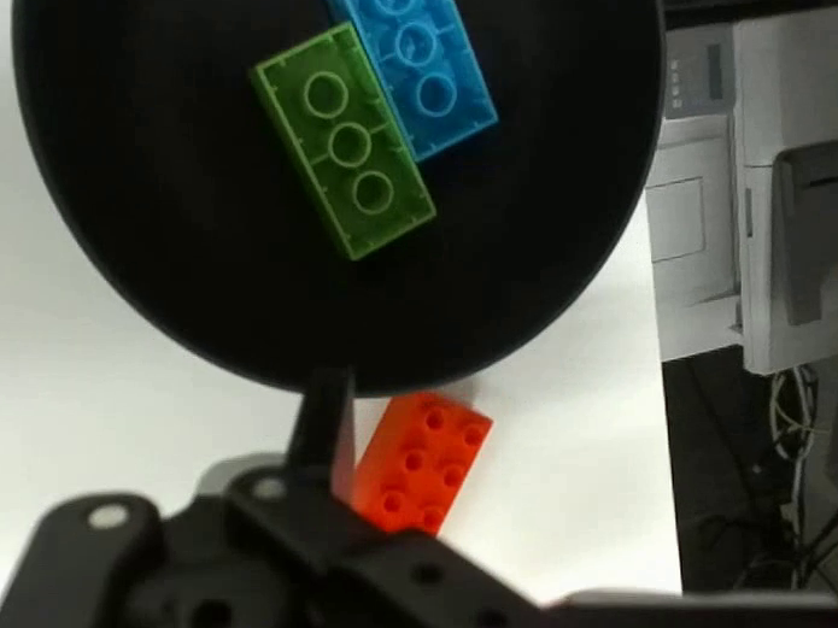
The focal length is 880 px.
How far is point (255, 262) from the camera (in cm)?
27.5
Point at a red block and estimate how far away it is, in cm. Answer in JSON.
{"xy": [432, 430], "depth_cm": 30.1}
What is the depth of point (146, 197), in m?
0.25
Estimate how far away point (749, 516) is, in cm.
147.0
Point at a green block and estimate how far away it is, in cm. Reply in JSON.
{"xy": [320, 91], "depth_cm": 26.3}
